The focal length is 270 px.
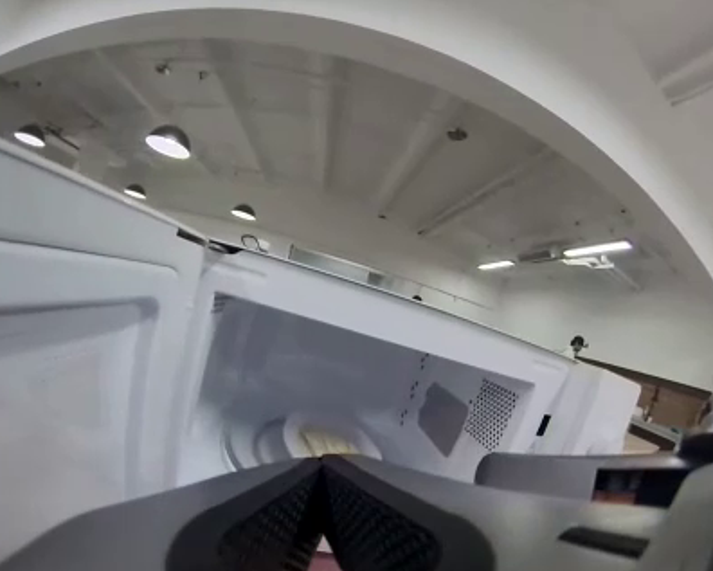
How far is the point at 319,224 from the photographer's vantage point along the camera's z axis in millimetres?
4390

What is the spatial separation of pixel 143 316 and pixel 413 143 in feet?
10.41

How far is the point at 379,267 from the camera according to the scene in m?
4.64

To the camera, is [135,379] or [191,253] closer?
[135,379]

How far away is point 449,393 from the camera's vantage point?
0.34 m

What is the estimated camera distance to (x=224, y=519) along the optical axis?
48mm

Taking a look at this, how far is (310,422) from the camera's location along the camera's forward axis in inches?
13.61

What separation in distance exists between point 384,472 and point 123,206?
13.2 cm

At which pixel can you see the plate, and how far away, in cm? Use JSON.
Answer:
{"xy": [301, 429], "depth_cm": 31.6}

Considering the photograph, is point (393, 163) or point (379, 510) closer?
point (379, 510)

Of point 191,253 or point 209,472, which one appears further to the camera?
point 209,472

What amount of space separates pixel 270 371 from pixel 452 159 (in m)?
3.08

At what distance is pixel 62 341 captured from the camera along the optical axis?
5.5 cm

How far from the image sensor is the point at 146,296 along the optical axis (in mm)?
100

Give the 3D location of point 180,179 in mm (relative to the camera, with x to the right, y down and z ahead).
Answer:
(-2743, -1820, 3755)

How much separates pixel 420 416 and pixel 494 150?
288.3 centimetres

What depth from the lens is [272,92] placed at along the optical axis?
243.4 centimetres

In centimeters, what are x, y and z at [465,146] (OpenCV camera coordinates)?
(109.7, -138.2, 258.8)
